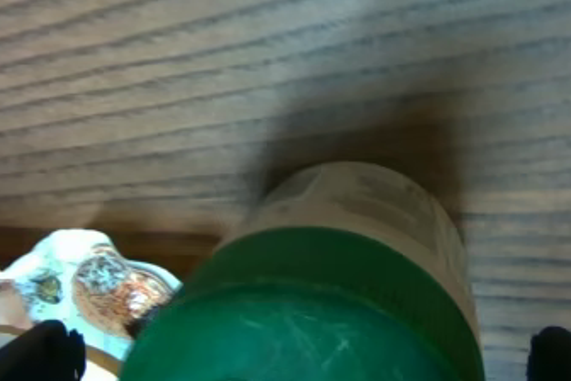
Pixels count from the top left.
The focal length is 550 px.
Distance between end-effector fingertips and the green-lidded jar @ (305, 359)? The gap from the gripper tips to the green-lidded jar @ (305, 359) is around 1.2 centimetres.
